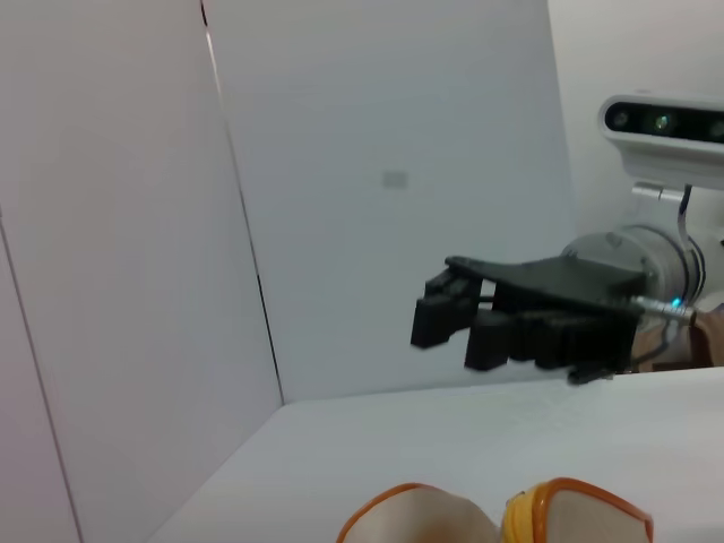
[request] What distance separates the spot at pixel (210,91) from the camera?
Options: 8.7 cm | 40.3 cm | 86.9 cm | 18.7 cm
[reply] 86.9 cm
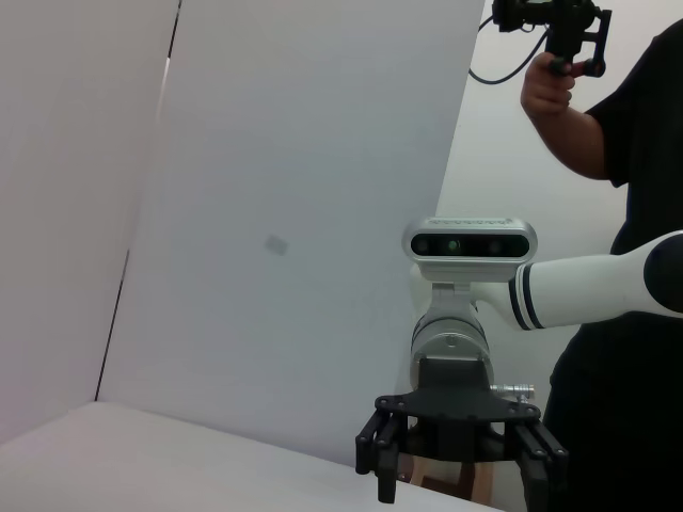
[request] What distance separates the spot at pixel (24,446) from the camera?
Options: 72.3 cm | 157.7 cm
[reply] 72.3 cm
